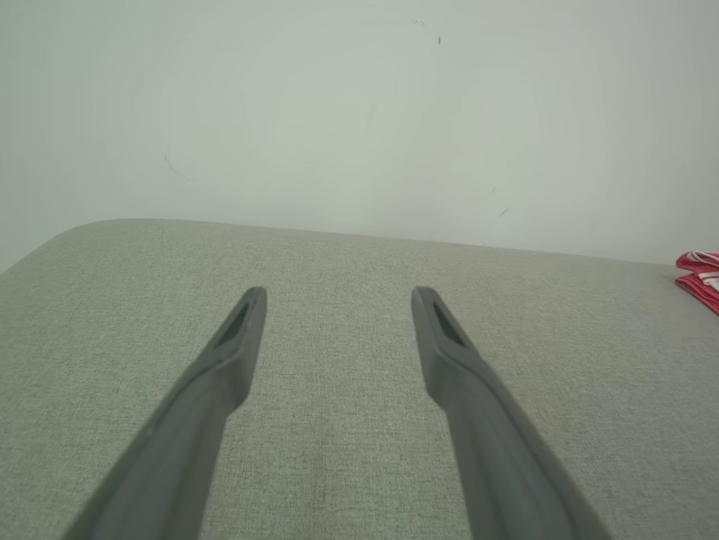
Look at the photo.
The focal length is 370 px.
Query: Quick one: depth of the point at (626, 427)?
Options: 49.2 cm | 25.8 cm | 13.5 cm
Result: 25.8 cm
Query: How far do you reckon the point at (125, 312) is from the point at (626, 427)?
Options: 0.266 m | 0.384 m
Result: 0.384 m
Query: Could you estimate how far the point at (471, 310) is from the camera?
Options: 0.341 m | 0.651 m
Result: 0.341 m
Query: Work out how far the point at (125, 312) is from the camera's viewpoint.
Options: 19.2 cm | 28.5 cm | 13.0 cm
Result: 28.5 cm
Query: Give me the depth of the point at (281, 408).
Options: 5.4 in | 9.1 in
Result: 9.1 in
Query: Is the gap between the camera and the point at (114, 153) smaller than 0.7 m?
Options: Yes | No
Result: Yes
